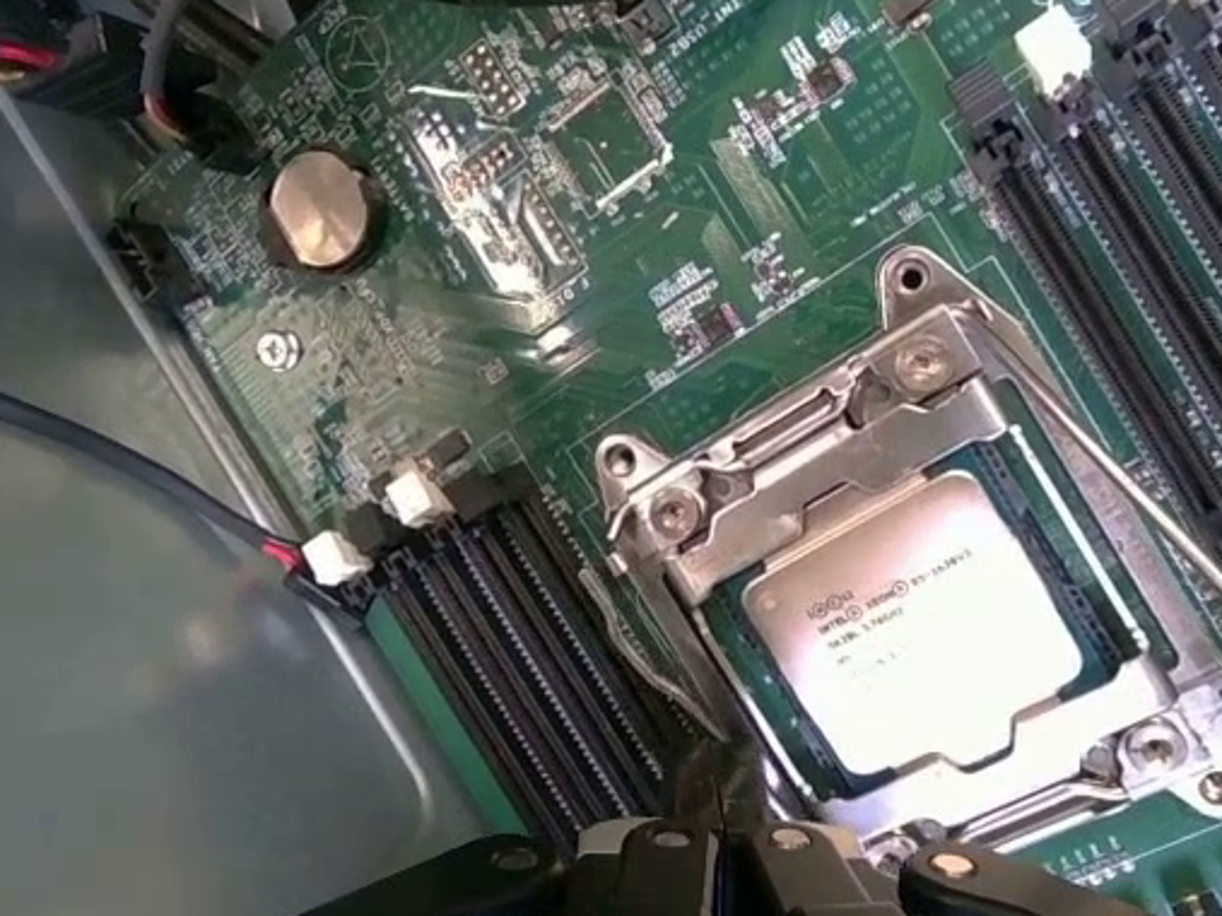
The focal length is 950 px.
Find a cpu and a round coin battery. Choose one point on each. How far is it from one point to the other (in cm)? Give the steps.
Cpu: pixel (926, 649), depth ≈ 15.0 cm
Round coin battery: pixel (319, 210), depth ≈ 16.8 cm
Gap across the image ≈ 12.7 cm
Depth gap = 16.8 − 15.0 = 1.8 cm
Total distance = √(gap across the image² + depth gap²) = √(12.7² + 1.8²) = 12.8 cm
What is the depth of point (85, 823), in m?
0.124
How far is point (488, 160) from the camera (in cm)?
16.3
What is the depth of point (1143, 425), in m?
0.140
